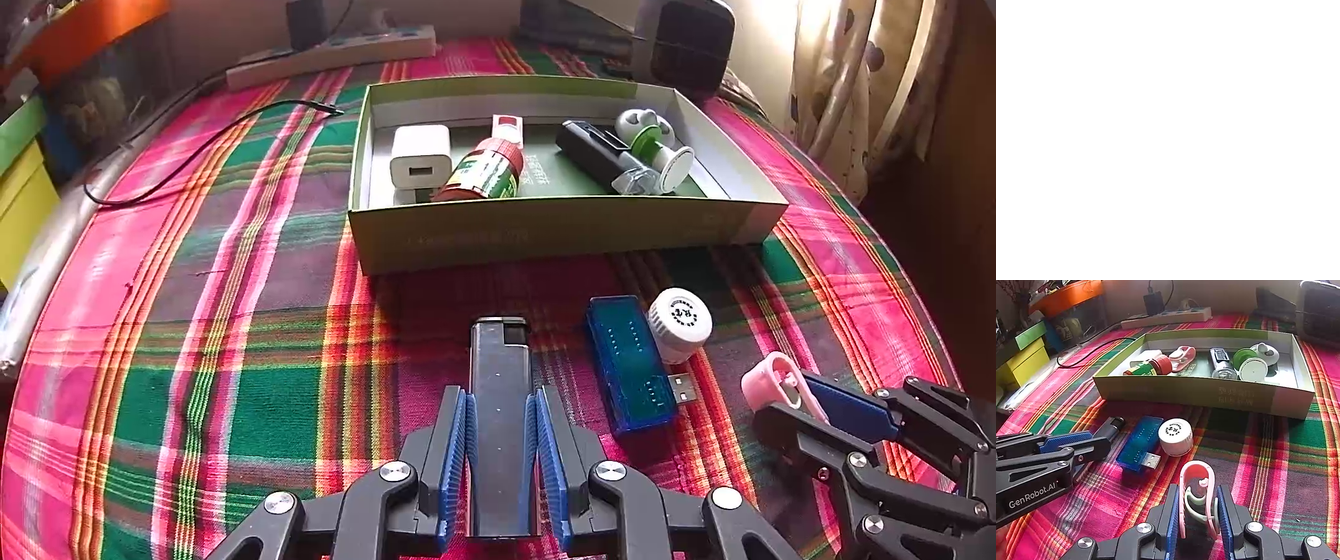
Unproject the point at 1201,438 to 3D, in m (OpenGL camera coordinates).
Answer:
(0.030, -0.016, -0.168)

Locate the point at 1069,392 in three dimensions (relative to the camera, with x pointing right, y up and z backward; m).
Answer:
(-0.172, 0.050, -0.308)

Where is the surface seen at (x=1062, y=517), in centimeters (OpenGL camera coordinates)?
(-9.5, -8.0, -13.7)

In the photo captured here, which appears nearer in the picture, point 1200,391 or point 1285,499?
point 1285,499

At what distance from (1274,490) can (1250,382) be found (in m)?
0.09

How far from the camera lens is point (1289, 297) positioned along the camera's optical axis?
1.230ft

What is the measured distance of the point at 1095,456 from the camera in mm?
160

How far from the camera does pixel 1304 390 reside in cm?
13.7

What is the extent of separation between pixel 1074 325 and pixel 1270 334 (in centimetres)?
59.1

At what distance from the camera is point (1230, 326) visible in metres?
0.39

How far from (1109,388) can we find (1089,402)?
0.168 ft

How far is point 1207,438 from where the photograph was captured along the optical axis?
0.17 m

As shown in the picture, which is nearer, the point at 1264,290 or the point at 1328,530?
the point at 1328,530

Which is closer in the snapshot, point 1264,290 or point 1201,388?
point 1201,388

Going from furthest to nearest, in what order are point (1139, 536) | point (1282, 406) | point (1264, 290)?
1. point (1264, 290)
2. point (1282, 406)
3. point (1139, 536)

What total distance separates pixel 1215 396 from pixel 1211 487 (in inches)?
3.85

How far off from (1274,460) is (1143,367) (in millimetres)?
169

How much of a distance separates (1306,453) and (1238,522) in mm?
102

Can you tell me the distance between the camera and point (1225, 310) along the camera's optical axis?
0.49 m

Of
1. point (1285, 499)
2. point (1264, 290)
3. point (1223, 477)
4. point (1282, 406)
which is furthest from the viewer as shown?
point (1264, 290)

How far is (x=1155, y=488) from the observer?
143mm

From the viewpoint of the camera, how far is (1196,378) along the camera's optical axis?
0.575 feet

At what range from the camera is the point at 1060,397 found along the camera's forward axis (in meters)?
0.31
